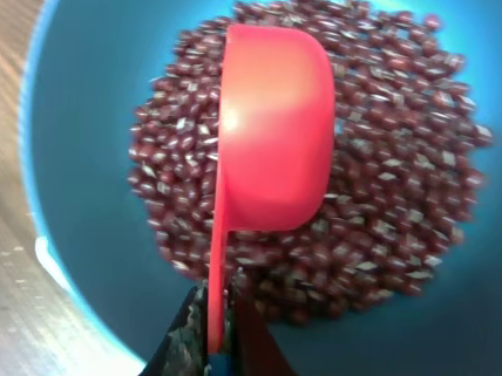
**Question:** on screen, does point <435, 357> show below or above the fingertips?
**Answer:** below

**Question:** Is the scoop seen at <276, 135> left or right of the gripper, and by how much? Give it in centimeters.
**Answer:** 1.2 centimeters to the right

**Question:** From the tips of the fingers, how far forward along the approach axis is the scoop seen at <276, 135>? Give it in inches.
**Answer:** roughly 0.6 inches

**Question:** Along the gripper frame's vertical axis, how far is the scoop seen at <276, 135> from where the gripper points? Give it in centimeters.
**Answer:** 4.0 centimeters up

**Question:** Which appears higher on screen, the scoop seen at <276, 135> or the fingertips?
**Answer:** the scoop seen at <276, 135>

